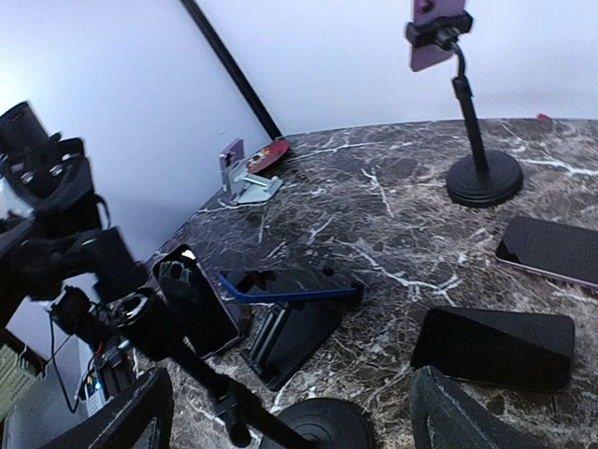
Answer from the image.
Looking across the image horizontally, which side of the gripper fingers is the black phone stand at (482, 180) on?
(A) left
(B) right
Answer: B
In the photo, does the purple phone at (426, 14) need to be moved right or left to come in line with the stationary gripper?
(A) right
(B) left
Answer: B
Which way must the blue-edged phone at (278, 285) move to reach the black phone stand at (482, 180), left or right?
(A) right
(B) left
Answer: A
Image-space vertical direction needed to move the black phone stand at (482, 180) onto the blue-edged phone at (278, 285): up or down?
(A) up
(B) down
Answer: B
